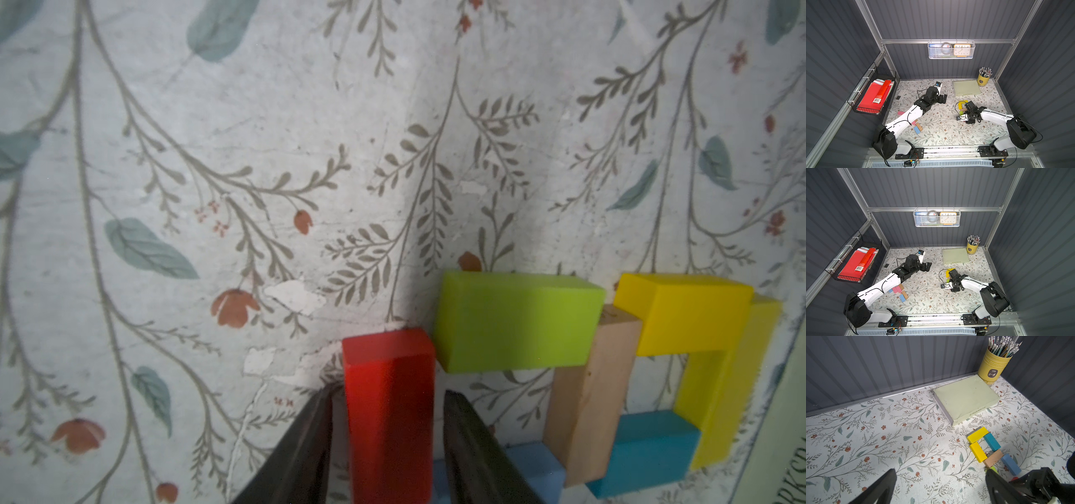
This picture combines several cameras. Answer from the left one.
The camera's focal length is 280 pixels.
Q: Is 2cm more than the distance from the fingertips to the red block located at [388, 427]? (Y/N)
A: Y
